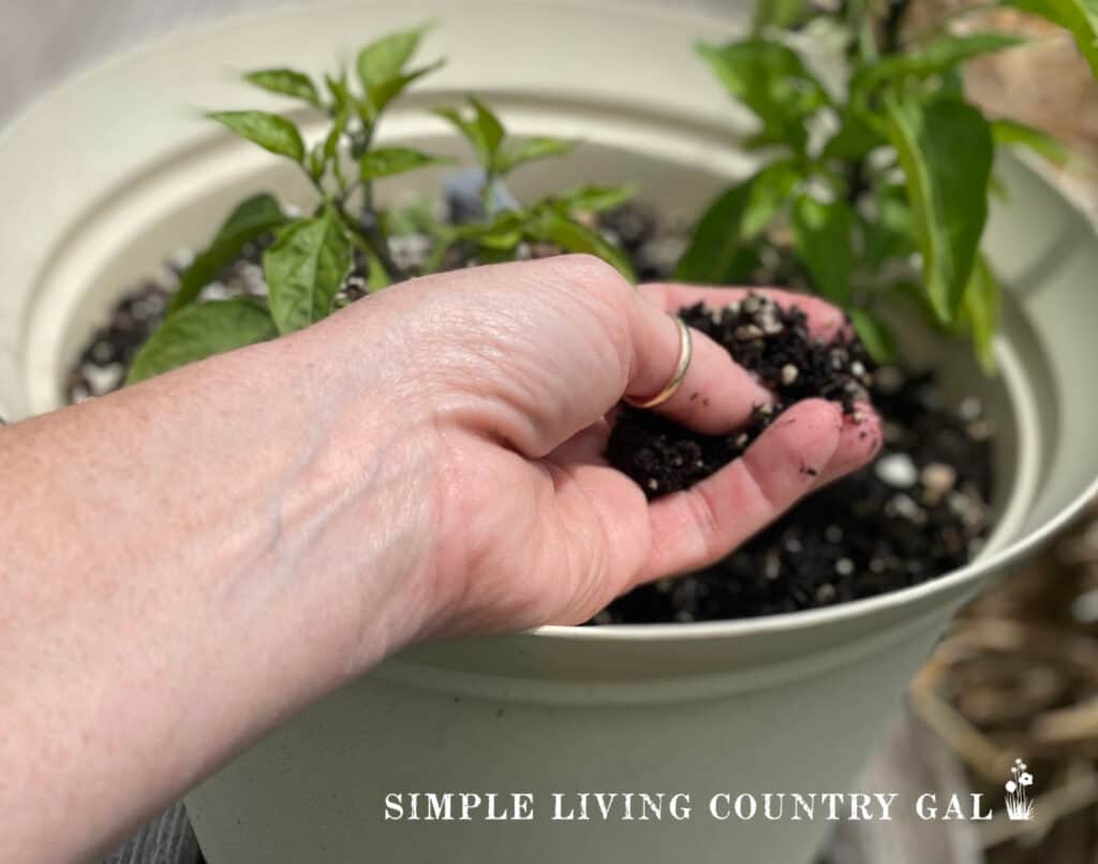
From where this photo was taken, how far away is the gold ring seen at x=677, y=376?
roughly 37.6 cm

